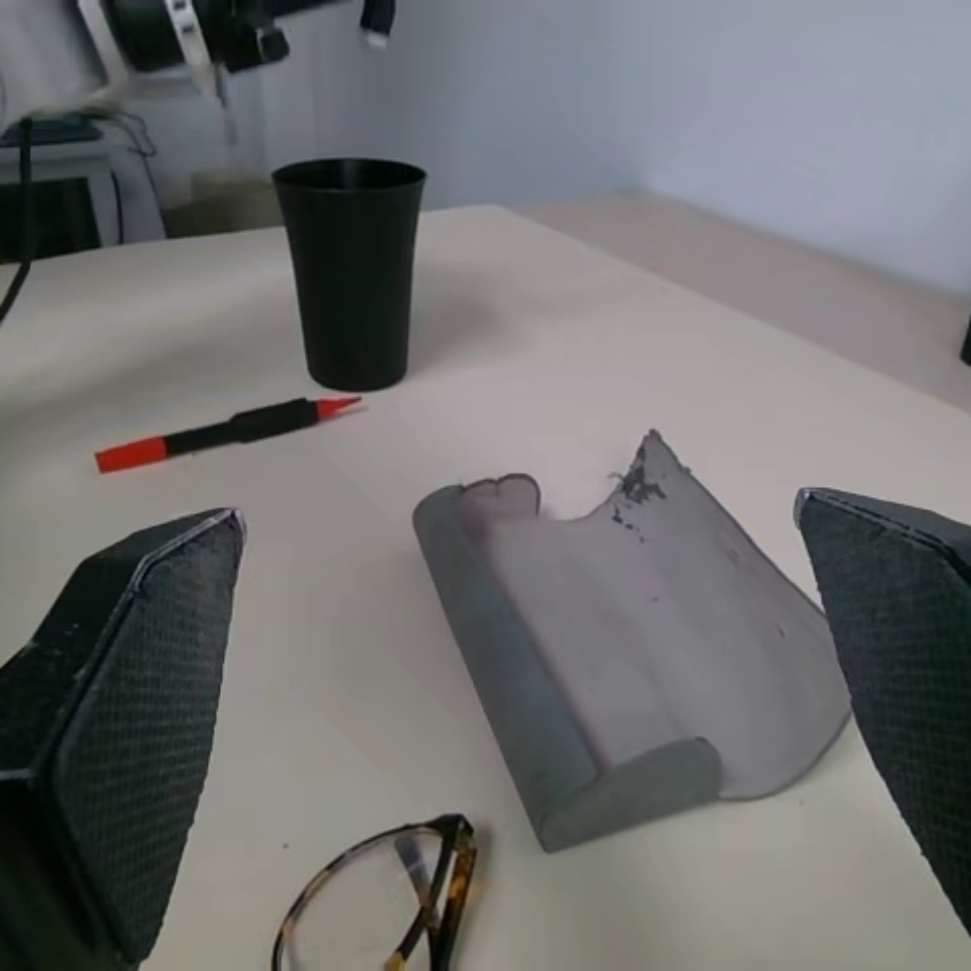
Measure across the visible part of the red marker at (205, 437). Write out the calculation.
Actual span: about 14.1 cm
Endpoints: (97, 465), (360, 399)
Span in pixels = sqrt((360 - 97)^2 + (465 - 399)^2) = 271 px
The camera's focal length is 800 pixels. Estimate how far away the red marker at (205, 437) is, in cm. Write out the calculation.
Depth = focal length * actual span / span in pixels = 800 * 14.1 / 271 = 41.6 cm
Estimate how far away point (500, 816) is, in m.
0.234
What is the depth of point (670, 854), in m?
0.224
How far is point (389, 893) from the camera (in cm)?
21.3
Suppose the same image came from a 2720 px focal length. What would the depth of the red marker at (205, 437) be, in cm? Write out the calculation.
Depth = focal length * actual span / span in pixels = 2720 * 14.1 / 271 = 141.5 cm
